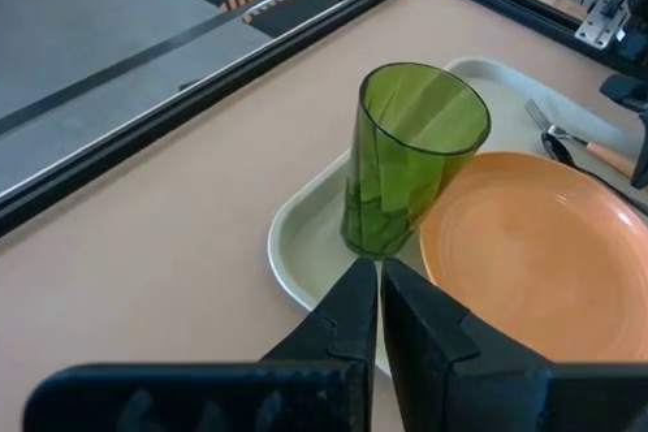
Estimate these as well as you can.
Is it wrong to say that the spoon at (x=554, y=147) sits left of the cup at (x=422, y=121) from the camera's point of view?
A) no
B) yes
B

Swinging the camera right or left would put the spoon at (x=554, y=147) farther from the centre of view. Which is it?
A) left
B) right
A

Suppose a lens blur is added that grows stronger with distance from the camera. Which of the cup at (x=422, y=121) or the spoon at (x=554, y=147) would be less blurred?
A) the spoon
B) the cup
B

